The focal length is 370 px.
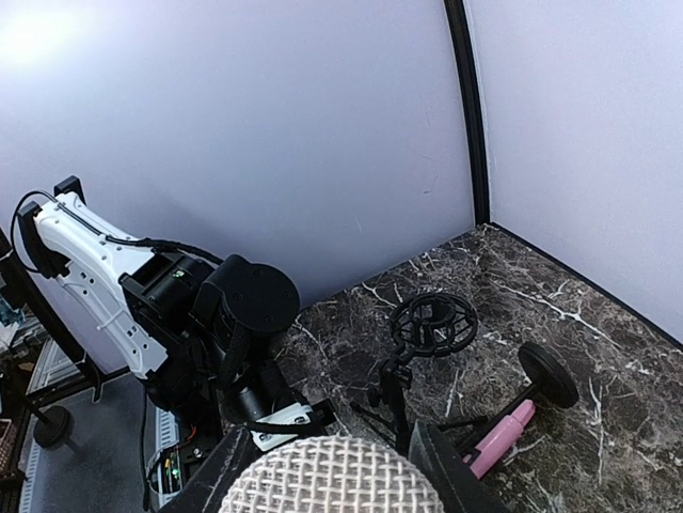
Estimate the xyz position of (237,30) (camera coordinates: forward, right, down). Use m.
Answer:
(0.525, -0.160, -0.383)

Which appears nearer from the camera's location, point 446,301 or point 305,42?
point 446,301

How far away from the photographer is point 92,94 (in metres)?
0.481

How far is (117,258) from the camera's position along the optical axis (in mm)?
311

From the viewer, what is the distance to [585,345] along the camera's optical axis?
481mm

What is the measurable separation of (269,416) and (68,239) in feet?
0.938

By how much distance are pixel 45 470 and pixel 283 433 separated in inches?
27.61

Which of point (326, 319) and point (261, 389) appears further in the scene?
point (326, 319)

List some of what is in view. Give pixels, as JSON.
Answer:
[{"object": "black ring-shaped shock mount", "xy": [432, 321]}]

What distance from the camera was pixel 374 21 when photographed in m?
0.594

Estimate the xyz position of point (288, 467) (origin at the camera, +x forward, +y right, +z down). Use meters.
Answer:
(0.071, -0.009, 0.046)

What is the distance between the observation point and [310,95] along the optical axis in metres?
0.623

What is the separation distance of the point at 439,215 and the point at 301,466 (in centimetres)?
83.3

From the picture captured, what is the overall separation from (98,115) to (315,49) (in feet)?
1.305

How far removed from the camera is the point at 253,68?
1.856 ft

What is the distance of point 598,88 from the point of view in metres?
0.430

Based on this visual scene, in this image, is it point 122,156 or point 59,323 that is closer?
point 122,156

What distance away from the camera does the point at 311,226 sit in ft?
2.421
